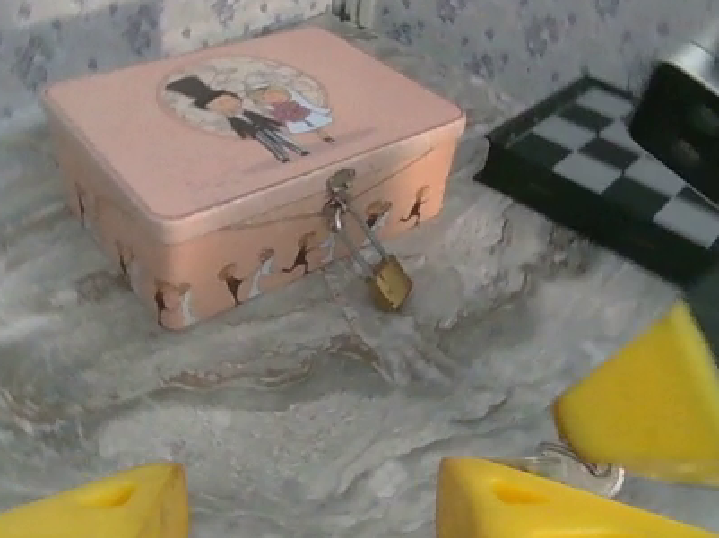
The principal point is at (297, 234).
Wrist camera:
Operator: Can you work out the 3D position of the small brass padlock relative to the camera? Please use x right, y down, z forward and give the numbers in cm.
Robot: [5.7, 3.1, 44.9]
